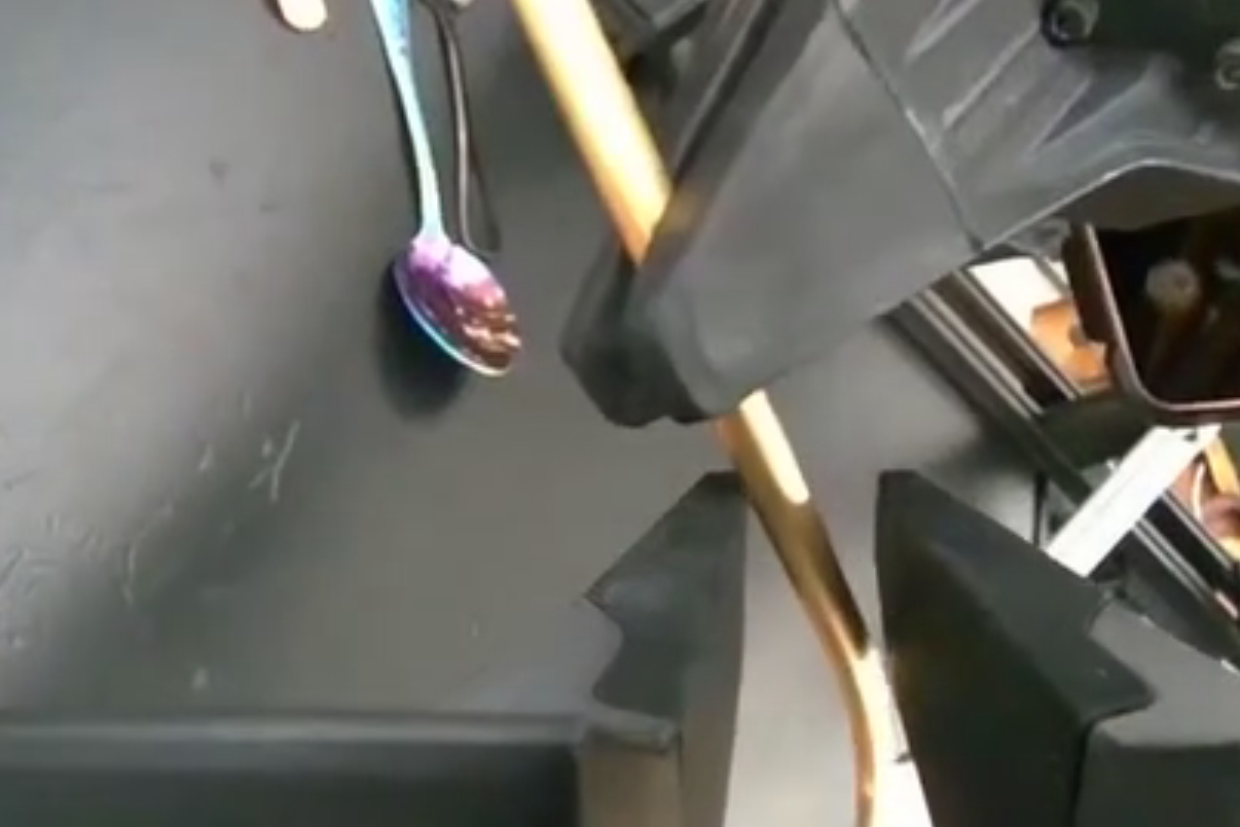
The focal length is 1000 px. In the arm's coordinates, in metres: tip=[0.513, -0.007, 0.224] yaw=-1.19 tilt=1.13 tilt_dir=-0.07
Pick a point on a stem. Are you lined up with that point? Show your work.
Stem: at (615, 115)
Spot straight below the gripper: (804, 511)
Gap right in the picture ≈ -0.037 m
Gap up in the picture ≈ 0.027 m
Picture right, in the arm's axes = (cos(yaw), sin(yaw)) = (cos(-1.19), sin(-1.19)) = (0.372, -0.928)
Picture up, in the arm's axes = (-sin(yaw), cos(yaw)) = (0.928, 0.372)
Move = gap right · picture right + gap up · picture up = -0.037 · (0.372, -0.928) + 0.027 · (0.928, 0.372) = (0.011, 0.044) m
Target = tip + move = (0.513, -0.007) + (0.011, 0.044) = (0.524, 0.037) m
Distance to move = √(0.011² + 0.044²) = 0.045 m
Lined up (within 0.02 m)? 0.045 ≥ 0.02, so no
